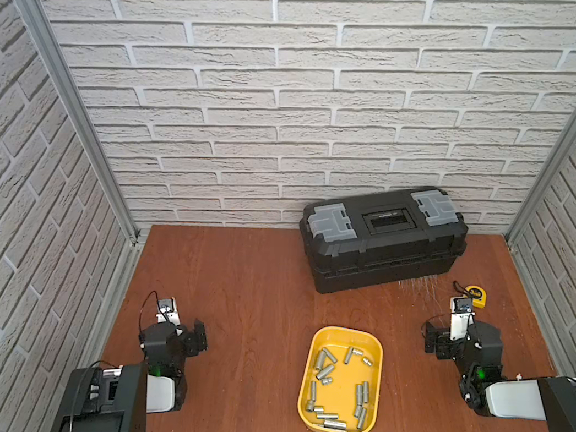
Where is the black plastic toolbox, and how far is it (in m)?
(359, 243), 0.974 m
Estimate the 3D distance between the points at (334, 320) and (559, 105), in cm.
75.1
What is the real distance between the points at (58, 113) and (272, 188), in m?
0.540
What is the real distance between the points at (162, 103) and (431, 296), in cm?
84.3
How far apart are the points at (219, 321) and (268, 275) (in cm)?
19.4
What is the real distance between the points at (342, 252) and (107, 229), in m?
0.680
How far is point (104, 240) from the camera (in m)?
1.119
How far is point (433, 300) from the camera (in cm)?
109.0
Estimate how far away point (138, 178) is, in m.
1.116
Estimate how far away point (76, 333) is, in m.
0.979
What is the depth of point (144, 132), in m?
1.008
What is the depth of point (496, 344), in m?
0.722
